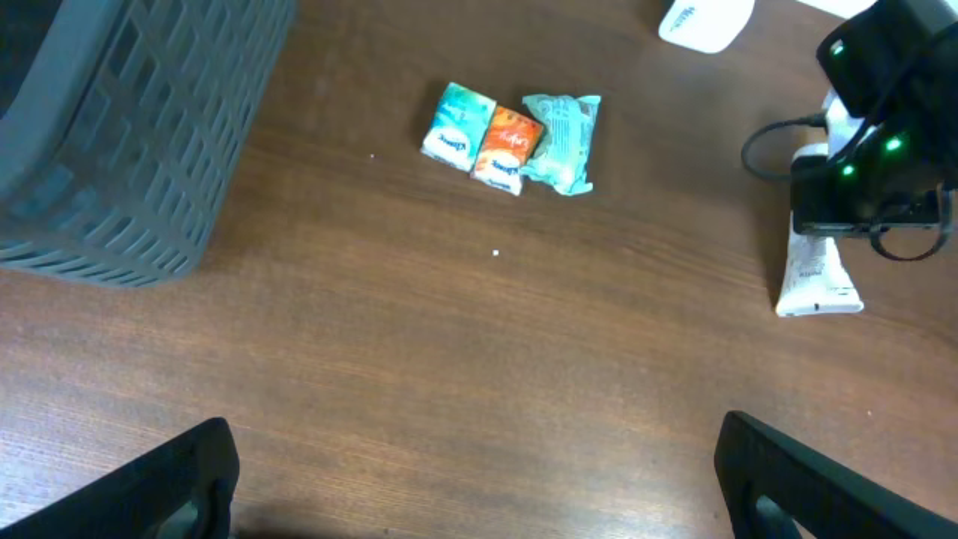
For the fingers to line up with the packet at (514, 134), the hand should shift 3.2 cm right.
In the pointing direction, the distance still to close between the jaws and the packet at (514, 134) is 40.8 cm.
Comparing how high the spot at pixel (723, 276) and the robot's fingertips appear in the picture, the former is higher.
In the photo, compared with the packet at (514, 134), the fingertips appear lower.
